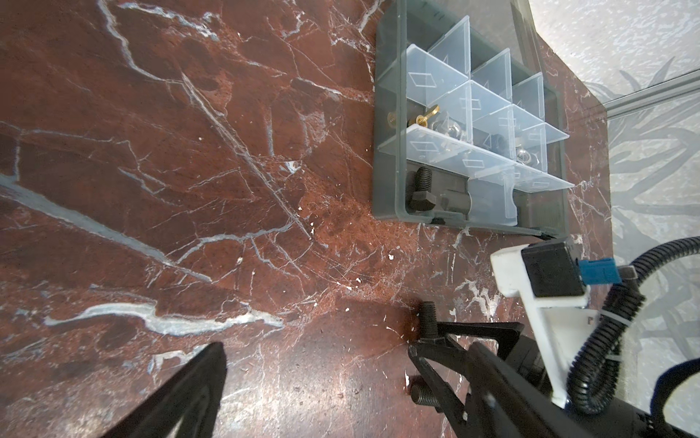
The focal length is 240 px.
<question>I'd like the distance from the camera to the case at (382, 189). Give it in meters. Answer in JSON.</question>
<answer>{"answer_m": 0.218}</answer>
<question>I'd like the distance from the camera to the spot at pixel (147, 20). Give it in meters. Answer in JSON.</question>
<answer>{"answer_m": 0.162}</answer>
<question>I'd like the distance from the camera to the spot at pixel (269, 109). Give it in meters. Answer in JSON.</question>
<answer>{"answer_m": 0.197}</answer>
<question>I'd like the distance from the camera to the spot at pixel (625, 288). Give it in meters. Answer in JSON.</question>
<answer>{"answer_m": 0.139}</answer>
<question>I'd like the distance from the camera to the spot at pixel (543, 280). Give it in meters. Answer in JSON.</question>
<answer>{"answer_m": 0.155}</answer>
<question>I'd like the distance from the camera to the spot at pixel (354, 249). Give it in meters. Answer in JSON.</question>
<answer>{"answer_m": 0.225}</answer>
<question>In this image, is the spot at pixel (274, 168) over 0.1 m away from the camera? Answer in JSON.</question>
<answer>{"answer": true}</answer>
<question>How far does the spot at pixel (151, 240) lie from the point of view of this shot? Give it in meters. Answer in JSON.</question>
<answer>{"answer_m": 0.154}</answer>
